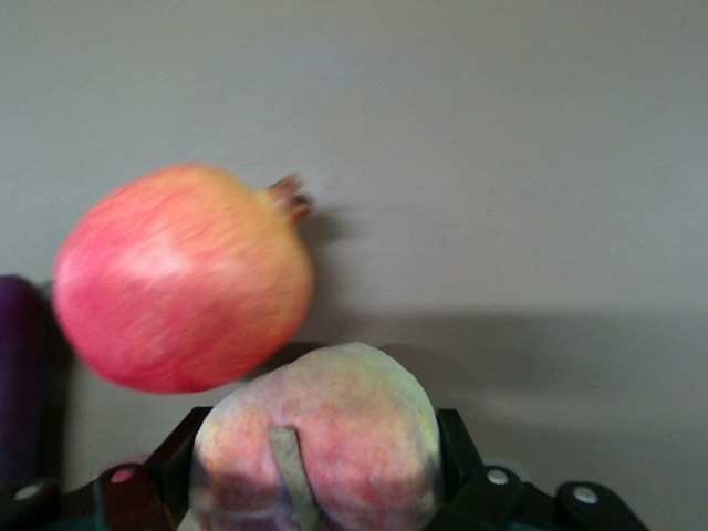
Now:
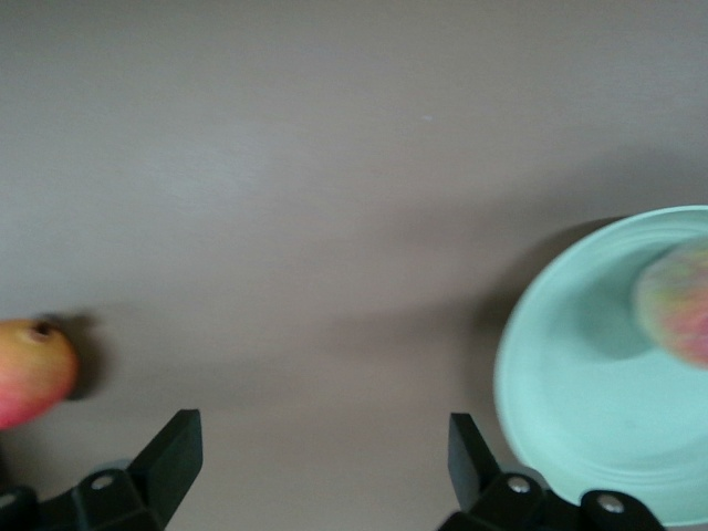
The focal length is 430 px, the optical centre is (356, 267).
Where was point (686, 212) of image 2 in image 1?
out of view
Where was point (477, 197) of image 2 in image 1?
out of view
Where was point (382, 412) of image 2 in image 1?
out of view
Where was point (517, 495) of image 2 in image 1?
on the gripper
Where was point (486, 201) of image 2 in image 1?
out of view
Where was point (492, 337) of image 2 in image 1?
out of view
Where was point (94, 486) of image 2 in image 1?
on the gripper
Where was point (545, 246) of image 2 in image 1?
out of view
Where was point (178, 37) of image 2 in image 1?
out of view
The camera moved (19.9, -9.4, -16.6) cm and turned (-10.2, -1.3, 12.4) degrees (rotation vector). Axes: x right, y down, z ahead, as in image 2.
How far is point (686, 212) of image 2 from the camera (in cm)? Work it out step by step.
Match in image 1: out of view, so can't triangulate
Estimated depth ~ 26.7 cm
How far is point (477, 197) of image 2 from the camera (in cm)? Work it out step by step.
Match in image 1: out of view, so can't triangulate
Estimated depth ~ 29.8 cm
